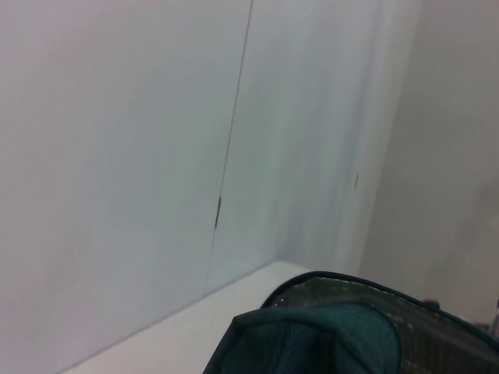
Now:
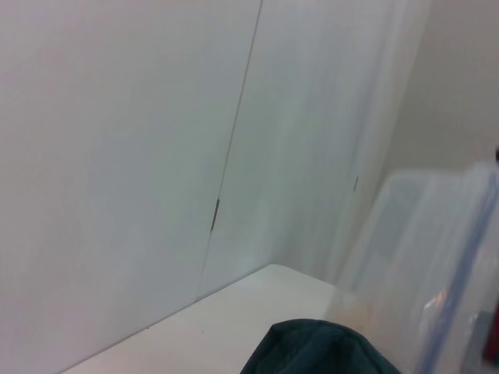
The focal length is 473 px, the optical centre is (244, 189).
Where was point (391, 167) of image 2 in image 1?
[391, 165]
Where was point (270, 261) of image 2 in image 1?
[274, 258]
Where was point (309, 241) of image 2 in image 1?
[312, 239]
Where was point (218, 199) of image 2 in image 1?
[220, 197]
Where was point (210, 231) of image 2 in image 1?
[214, 228]
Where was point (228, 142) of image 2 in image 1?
[226, 143]
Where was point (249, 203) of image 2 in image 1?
[250, 202]
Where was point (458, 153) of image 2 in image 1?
[456, 148]
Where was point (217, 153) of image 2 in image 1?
[216, 154]
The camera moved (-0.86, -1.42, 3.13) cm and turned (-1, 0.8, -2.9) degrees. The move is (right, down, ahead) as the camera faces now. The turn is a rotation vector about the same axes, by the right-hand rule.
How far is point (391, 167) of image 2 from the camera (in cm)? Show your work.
Match in image 1: (391, 165)
Lens distortion: small
Corrected for the turn = (391, 165) rotated by (1, -0.8, 2.9) degrees = (385, 164)
Parallax in x = 385 - 391 = -6 px, too small to triangulate
Depth by eye ≈ 158.6 cm
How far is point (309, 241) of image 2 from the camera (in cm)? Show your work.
Match in image 1: (312, 239)
Lens distortion: small
Corrected for the turn = (312, 239) rotated by (1, -0.8, 2.9) degrees = (303, 234)
Parallax in y = 234 - 241 = -7 px, too small to triangulate
Depth by eye ≈ 103.4 cm
